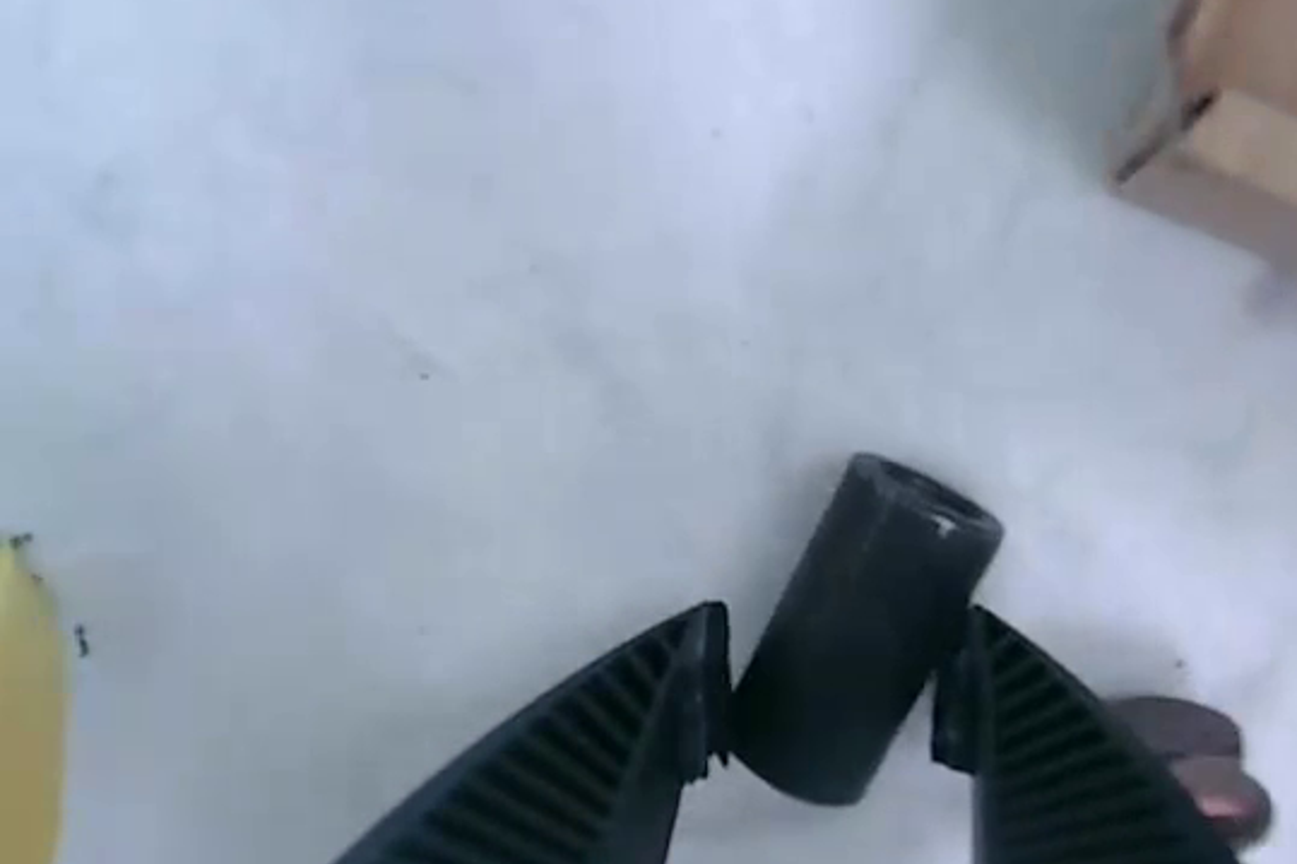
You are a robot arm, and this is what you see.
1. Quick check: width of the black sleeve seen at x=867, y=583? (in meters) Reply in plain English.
The true width of the black sleeve seen at x=867, y=583 is 0.019 meters.
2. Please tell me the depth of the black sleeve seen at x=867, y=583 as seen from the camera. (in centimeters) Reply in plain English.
The depth of the black sleeve seen at x=867, y=583 is 11.7 centimeters.
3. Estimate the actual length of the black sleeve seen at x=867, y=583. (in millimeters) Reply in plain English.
Physically, the black sleeve seen at x=867, y=583 is about 40 millimeters in length.
